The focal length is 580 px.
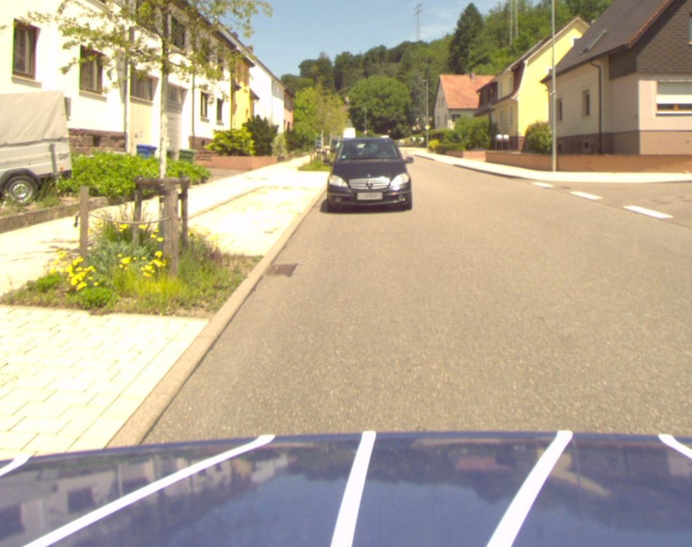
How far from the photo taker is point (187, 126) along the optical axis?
26.3 meters

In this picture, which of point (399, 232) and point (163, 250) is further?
point (399, 232)

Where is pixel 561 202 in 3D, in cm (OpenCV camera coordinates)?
(527, -172, 1375)

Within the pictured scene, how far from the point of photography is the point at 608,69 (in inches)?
966

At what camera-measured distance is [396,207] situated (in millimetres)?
12331

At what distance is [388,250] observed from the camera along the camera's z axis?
8588 mm

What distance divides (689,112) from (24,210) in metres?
24.0

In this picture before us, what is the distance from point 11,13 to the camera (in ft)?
40.8

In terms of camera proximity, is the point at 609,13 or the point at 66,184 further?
the point at 609,13

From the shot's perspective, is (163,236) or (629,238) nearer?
(163,236)

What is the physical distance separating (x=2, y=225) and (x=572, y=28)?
41371 mm

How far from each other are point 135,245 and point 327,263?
2.55 m

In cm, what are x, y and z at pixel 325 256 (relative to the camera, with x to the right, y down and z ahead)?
(-26, -29, 840)

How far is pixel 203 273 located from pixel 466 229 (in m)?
5.22

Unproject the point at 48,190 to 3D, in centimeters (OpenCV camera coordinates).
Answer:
(-549, -160, 1095)

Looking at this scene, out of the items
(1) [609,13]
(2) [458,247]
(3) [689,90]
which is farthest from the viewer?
(1) [609,13]

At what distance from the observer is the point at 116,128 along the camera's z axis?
1853 cm

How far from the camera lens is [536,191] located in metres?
16.7

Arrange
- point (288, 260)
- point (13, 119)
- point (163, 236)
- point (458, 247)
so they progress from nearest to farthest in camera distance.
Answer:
point (163, 236), point (288, 260), point (458, 247), point (13, 119)

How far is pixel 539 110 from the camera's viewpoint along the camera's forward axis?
40.7 metres

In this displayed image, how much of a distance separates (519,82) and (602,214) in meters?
33.2

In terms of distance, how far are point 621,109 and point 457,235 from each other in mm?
18874

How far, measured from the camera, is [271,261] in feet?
26.2
